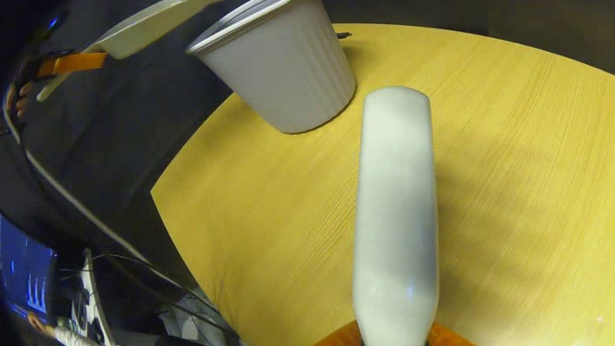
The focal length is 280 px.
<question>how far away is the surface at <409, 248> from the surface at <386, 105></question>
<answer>Approximately 76mm</answer>
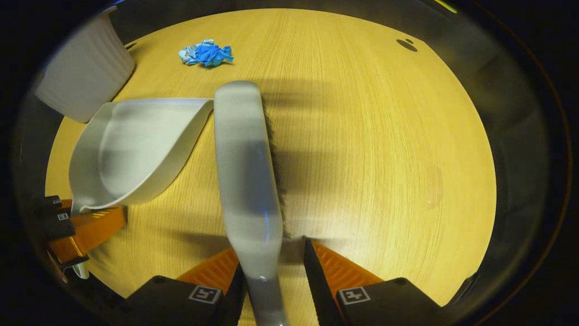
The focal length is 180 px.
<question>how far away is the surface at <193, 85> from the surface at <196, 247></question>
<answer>Approximately 207mm</answer>
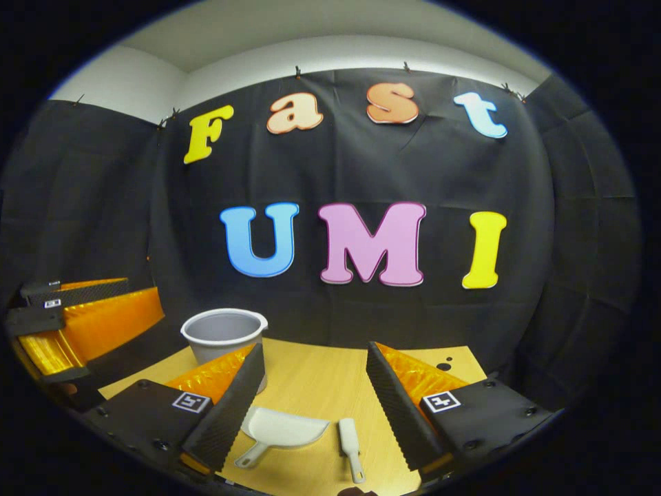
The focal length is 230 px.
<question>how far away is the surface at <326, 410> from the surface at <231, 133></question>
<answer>Approximately 780mm</answer>
